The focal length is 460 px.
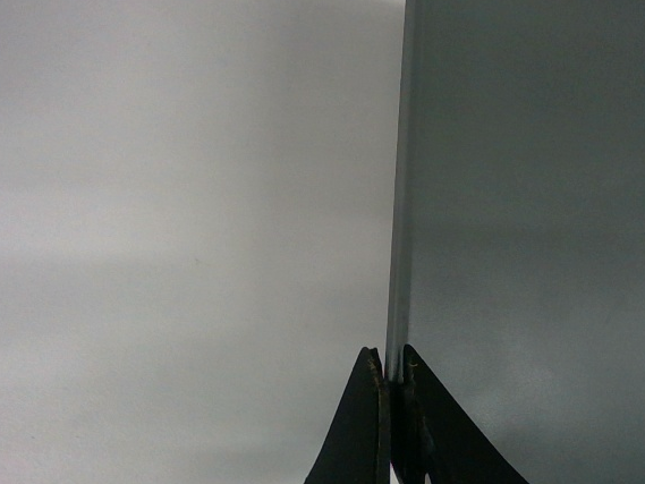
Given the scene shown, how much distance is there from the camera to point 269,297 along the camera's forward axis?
0.216 metres

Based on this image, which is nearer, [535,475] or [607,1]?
[535,475]

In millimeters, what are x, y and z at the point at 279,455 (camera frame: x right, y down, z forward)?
(-19, 93, 197)

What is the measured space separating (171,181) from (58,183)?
0.051 m

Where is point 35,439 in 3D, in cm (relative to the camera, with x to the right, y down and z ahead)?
(-11.8, 8.1, 18.9)

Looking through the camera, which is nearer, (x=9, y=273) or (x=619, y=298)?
(x=619, y=298)

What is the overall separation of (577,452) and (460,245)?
0.057m

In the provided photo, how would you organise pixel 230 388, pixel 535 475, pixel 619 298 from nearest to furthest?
pixel 535 475 < pixel 619 298 < pixel 230 388

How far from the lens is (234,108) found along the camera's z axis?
243 millimetres

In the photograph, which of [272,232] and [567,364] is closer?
[567,364]

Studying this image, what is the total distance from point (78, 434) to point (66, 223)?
0.093 meters

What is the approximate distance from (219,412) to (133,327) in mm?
54

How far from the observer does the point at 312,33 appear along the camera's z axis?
10.13 inches

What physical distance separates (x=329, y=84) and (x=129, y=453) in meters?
0.203

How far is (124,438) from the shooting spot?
193 mm

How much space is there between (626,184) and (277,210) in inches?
5.95

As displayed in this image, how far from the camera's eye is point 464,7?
0.122 m

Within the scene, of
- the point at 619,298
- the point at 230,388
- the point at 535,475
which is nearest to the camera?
the point at 535,475

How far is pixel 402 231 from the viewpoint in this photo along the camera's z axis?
128 millimetres

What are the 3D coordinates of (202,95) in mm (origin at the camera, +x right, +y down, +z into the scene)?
(-62, -76, 243)

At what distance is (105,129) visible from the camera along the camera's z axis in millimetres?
231

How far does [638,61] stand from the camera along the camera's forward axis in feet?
0.405

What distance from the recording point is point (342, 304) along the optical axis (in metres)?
0.218
